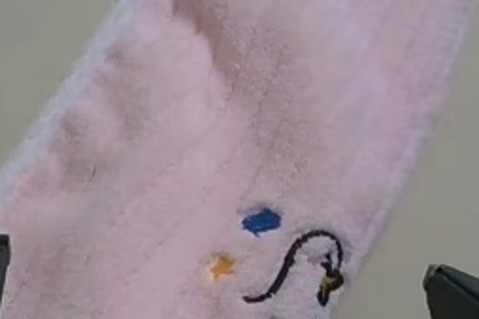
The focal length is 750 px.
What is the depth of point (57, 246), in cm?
20.5
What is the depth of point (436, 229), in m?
0.238
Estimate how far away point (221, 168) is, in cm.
21.8
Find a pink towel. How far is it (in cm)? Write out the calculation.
Pixel: (191, 204)
Edges: (102, 26), (395, 198)
Size in the image = √((395 − 102)² + (198 − 26)²) = 340 px
Real size ≈ 10.5 cm
Distance from the camera = focal length × real size / size in the image = 750 × 10.5 / 340 = 23.2 cm
